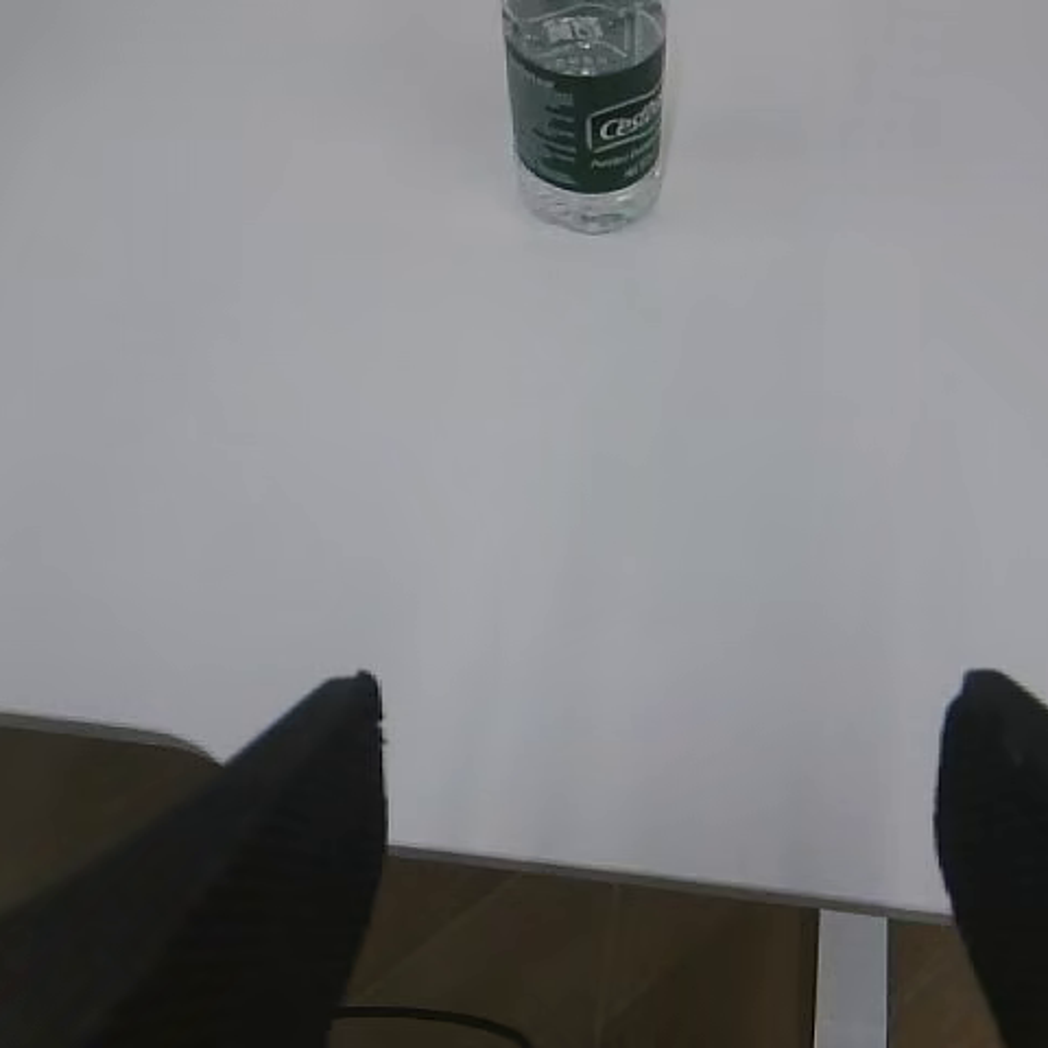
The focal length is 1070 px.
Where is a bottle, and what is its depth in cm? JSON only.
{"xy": [588, 105], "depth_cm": 37.7}
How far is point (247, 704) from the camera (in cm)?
33.0
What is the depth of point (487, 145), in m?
0.45
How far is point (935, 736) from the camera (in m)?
0.34
